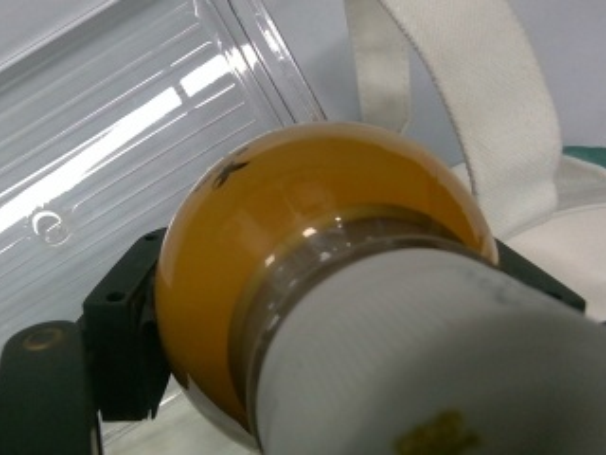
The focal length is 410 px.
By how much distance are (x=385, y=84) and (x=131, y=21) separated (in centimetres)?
12.2

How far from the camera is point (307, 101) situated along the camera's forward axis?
0.210 metres

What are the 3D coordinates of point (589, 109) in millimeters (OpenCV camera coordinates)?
(162, -67, 243)

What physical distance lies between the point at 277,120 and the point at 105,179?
9.1cm

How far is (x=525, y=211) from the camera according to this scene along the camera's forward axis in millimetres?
121

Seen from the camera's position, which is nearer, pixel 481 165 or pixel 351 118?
pixel 481 165

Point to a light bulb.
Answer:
(317,275)

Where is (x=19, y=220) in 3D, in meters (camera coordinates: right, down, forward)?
(-0.140, -0.003, 0.193)

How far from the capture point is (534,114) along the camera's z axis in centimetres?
10.5

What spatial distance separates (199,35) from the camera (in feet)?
0.638

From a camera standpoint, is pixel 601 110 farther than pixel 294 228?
Yes

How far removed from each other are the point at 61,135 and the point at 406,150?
0.174 metres

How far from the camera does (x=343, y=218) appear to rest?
0.248 feet

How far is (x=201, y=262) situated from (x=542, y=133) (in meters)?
0.089

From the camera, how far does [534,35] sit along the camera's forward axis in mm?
229

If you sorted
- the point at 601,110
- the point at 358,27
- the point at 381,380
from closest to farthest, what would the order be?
the point at 381,380 → the point at 358,27 → the point at 601,110

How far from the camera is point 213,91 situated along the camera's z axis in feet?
0.658

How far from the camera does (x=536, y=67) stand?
10.3 centimetres
